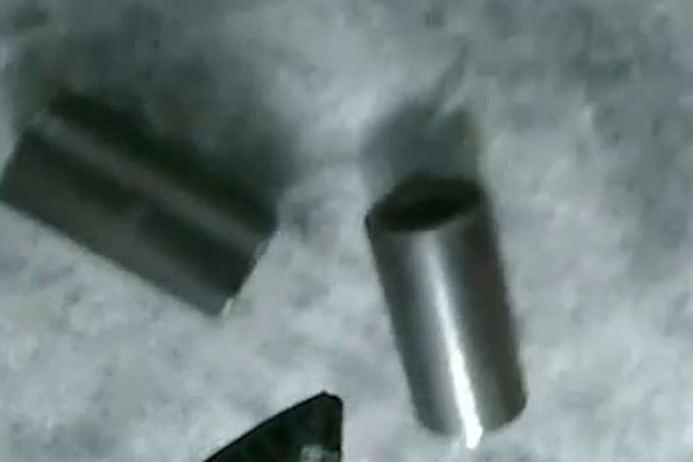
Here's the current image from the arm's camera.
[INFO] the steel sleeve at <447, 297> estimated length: 3.8 centimetres
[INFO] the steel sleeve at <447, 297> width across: 1.7 centimetres
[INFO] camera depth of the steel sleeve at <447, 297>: 12.2 centimetres
